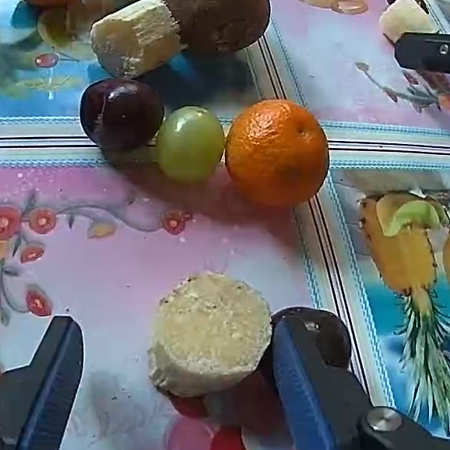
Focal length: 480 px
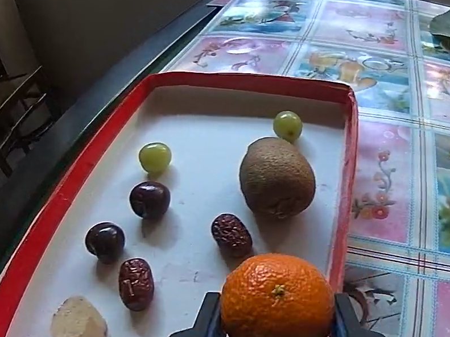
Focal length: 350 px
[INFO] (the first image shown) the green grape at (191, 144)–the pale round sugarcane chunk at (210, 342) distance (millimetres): 65
